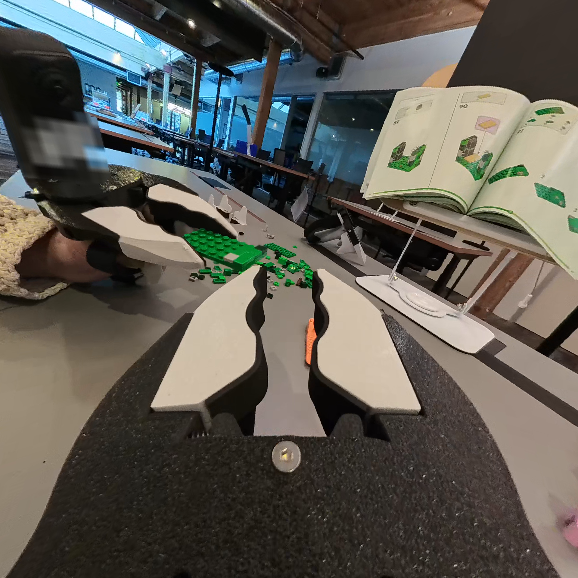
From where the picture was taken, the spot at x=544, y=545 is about 0.15 meters away.
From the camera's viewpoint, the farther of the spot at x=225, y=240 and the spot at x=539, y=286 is the spot at x=539, y=286.
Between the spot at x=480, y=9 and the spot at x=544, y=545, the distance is 5.13 meters.
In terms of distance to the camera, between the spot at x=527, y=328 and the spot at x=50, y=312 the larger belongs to the spot at x=527, y=328.
